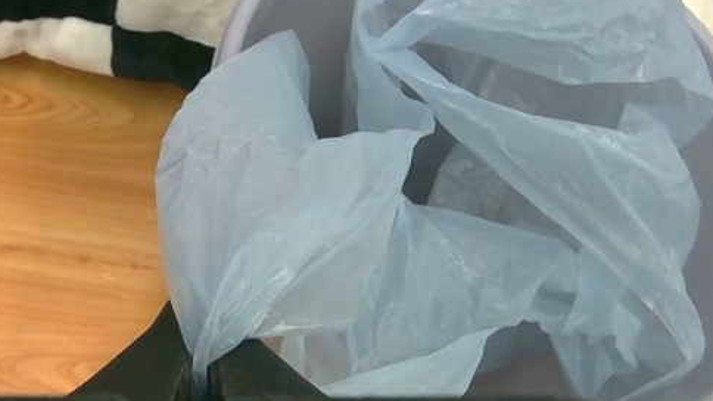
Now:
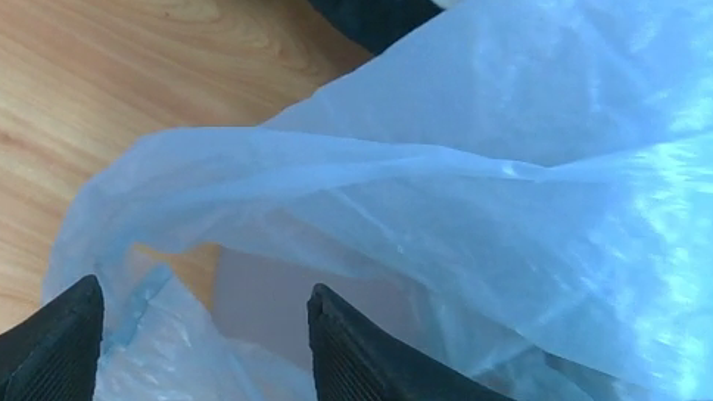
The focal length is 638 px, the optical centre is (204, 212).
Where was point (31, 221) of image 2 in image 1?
[43, 298]
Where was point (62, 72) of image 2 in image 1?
[35, 191]
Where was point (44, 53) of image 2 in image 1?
[20, 183]
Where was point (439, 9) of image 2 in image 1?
hidden
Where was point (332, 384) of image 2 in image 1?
on the gripper
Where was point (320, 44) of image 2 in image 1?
hidden
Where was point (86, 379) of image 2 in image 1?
on the gripper
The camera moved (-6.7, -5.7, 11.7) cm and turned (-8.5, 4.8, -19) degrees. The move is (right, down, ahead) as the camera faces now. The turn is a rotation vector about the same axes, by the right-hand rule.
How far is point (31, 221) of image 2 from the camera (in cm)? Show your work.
In image 1: (43, 298)
Lens distortion: small
With the camera's turn undone = (43, 298) rotated by (8.5, -4.8, 19) degrees = (-18, 138)
Parallax in y = 138 − 221 = -83 px
Pixels from centre = 138 − 212 = -74 px
Depth = (focal length × move down − pixels from centre × move ahead) ÷ parallax = (638 × (-5.7) − (-74) × 11.7) ÷ (-83) = (-3636.6 − (-865.8)) ÷ (-83) = -2770.8 ÷ (-83) = 33.4 cm
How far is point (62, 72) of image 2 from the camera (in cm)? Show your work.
In image 1: (35, 191)
Lens distortion: small
With the camera's turn undone = (35, 191) rotated by (8.5, -4.8, 19) degrees = (6, 29)
Parallax in x = 6 − 62 = -56 px
Pixels from centre = 6 − 204 = -198 px
Depth = (focal length × move right − pixels from centre × move ahead) ÷ parallax = (638 × (-6.7) − (-198) × 11.7) ÷ (-56) = (-4274.6 − (-2316.6)) ÷ (-56) = -1958 ÷ (-56) = 35.0 cm
